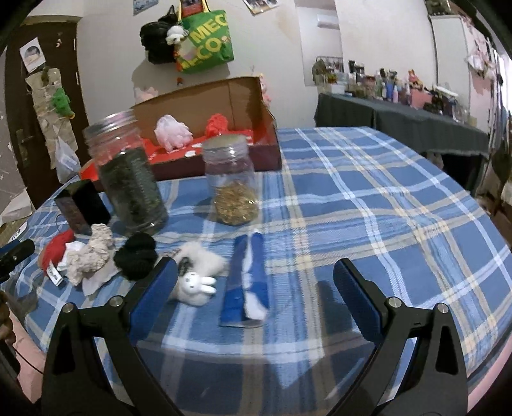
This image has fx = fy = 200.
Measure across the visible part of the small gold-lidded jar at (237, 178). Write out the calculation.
Physical size ≈ 4.2 cm
Edges: (209, 185), (254, 174)
Size in pixels = √((254 - 209)² + (185 - 174)²) = 46 px
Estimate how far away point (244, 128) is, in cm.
48.1
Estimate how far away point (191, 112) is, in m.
0.45
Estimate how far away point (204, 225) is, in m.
0.19
